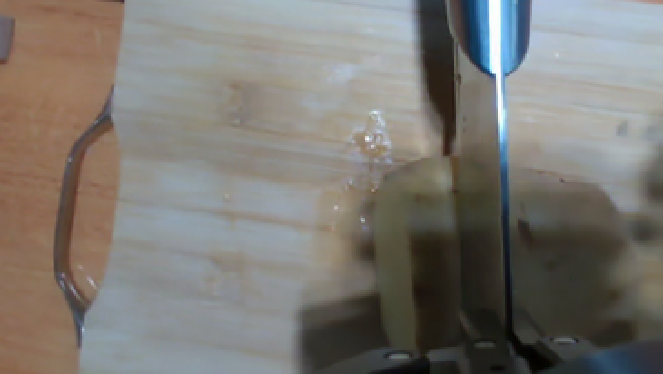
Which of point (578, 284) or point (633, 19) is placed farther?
point (633, 19)

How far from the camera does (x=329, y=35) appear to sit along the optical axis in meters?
0.338

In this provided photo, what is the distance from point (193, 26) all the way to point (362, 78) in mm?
75

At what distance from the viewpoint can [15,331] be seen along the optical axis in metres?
0.383

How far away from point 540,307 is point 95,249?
0.655ft

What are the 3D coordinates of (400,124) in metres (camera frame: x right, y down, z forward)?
(0.029, -0.026, 0.339)

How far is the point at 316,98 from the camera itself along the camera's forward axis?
0.342 meters

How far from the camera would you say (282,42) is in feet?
1.118

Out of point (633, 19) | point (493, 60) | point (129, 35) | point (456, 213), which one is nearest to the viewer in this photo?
point (493, 60)

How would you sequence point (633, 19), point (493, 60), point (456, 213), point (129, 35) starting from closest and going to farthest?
point (493, 60)
point (456, 213)
point (633, 19)
point (129, 35)

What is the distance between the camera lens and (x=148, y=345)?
360mm

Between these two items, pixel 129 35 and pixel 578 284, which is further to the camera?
pixel 129 35

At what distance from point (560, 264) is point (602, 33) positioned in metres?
0.102

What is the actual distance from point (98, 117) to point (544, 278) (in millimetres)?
198

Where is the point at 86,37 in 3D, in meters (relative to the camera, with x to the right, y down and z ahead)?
(-0.109, -0.067, 0.367)

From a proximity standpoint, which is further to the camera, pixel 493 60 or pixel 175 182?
pixel 175 182

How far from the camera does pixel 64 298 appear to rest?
0.378m

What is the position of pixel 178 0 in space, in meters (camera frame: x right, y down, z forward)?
(-0.064, -0.078, 0.343)

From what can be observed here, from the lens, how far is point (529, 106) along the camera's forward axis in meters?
0.333

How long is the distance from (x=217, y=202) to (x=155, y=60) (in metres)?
0.065

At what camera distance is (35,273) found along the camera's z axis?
379mm

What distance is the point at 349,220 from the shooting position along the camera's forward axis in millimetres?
346

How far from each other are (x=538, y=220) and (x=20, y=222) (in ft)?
0.759
